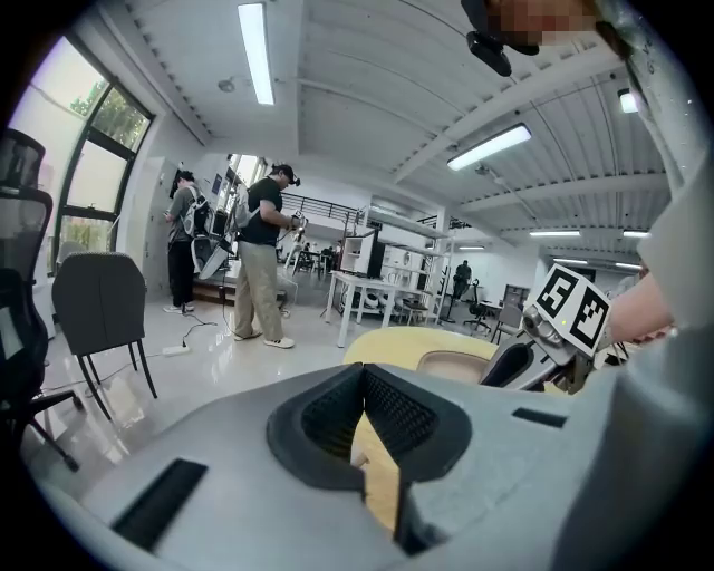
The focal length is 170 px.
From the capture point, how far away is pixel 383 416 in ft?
0.243

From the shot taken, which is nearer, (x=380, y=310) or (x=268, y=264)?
(x=268, y=264)

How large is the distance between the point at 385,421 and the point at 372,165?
366.9 cm

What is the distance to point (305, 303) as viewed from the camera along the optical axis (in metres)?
2.961

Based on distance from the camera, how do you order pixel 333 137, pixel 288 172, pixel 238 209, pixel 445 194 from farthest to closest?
1. pixel 445 194
2. pixel 333 137
3. pixel 288 172
4. pixel 238 209

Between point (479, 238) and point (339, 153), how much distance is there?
4.759 m

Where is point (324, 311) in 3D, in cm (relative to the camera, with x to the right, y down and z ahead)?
(-58.2, 49.8, 275.5)

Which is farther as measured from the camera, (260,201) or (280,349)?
(280,349)

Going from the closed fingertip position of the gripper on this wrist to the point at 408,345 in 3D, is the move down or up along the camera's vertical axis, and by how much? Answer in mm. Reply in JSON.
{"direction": "down", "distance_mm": 111}

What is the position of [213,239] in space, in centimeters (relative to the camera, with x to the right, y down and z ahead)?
(-294.2, -86.9, 273.5)

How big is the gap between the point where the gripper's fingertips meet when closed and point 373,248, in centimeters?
143.9

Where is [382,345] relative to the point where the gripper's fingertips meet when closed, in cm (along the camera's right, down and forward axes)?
(4.7, 9.6, 27.1)

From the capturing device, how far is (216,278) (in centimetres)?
246.9

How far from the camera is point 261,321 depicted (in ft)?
4.499

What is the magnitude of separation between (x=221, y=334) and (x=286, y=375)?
0.869 metres

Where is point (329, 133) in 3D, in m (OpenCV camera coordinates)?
(-0.455, -2.320, 2.095)

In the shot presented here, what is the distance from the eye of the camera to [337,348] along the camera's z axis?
1.711 meters

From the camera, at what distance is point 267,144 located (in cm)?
227.6

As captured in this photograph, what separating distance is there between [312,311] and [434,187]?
3.510m

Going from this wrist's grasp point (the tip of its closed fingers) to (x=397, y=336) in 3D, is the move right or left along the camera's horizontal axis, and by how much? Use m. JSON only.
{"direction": "right", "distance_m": 0.100}

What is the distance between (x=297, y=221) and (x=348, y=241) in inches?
31.77

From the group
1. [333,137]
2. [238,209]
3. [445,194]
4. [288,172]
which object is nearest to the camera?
[238,209]

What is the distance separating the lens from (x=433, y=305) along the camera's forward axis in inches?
136.43

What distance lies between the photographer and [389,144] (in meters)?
2.182

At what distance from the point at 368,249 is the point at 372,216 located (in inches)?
62.68

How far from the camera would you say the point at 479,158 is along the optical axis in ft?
5.007

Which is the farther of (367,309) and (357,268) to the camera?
(367,309)
